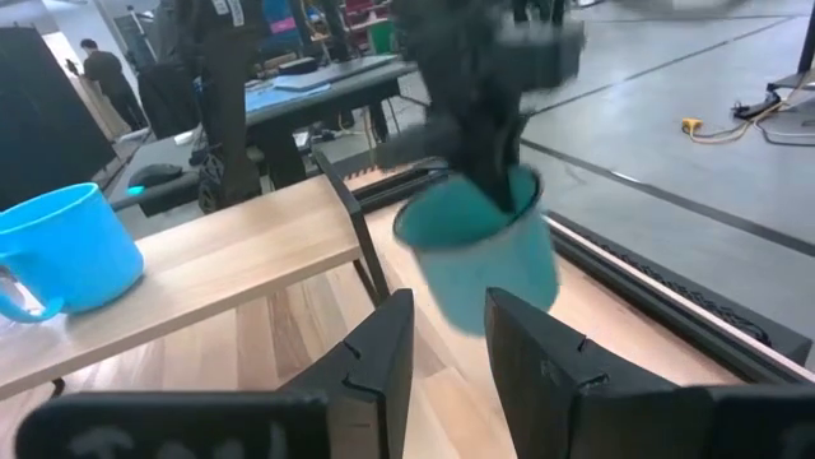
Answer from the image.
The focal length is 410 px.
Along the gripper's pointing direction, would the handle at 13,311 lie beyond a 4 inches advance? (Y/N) Y
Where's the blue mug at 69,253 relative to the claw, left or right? left
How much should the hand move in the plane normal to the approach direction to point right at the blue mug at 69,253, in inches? left: 11.0 inches; down: 2.9 inches
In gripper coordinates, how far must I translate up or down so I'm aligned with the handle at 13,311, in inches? down: 4.0 inches
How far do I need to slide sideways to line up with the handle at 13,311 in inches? left: 11.6 inches
